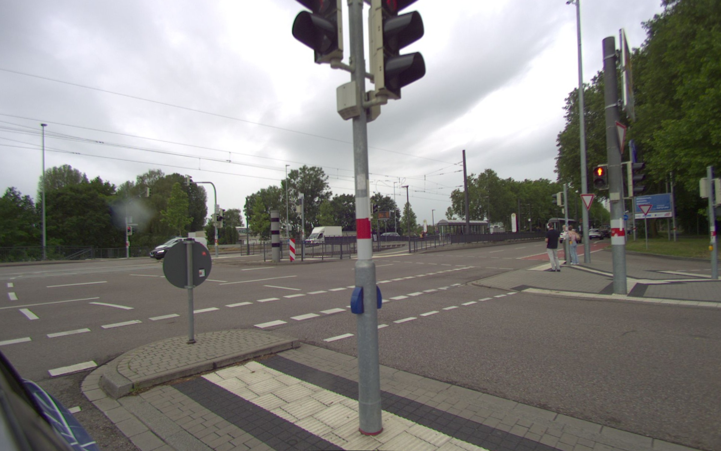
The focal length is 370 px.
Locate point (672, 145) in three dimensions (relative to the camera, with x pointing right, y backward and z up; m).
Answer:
(17.43, -20.54, 4.18)

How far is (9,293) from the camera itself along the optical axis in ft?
33.0

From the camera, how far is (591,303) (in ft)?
26.6

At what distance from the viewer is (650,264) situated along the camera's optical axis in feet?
57.2

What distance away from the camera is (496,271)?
48.3 ft

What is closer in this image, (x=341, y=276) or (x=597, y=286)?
(x=597, y=286)

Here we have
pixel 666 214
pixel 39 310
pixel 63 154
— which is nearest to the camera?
pixel 39 310

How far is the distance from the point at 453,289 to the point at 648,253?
20.2 m

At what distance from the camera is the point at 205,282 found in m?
12.2

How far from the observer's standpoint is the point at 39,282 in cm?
1263

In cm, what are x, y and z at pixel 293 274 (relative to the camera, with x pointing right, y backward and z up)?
(-237, -1449, -188)

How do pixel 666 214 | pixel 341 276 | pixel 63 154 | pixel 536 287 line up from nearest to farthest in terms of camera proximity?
pixel 536 287 → pixel 341 276 → pixel 63 154 → pixel 666 214

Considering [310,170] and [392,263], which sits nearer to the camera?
[392,263]

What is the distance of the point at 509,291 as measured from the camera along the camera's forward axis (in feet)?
32.4

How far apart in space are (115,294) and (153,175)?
216 feet

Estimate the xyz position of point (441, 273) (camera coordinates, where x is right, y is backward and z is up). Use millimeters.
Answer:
(3265, -14163, -1786)

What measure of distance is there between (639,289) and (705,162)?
1482 centimetres

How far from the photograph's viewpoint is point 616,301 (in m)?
8.30

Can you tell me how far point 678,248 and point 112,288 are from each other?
30799 millimetres

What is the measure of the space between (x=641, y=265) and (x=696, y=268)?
6.24 ft

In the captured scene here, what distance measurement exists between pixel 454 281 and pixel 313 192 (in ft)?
223

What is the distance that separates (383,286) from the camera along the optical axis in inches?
416

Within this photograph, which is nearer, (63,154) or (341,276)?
(341,276)
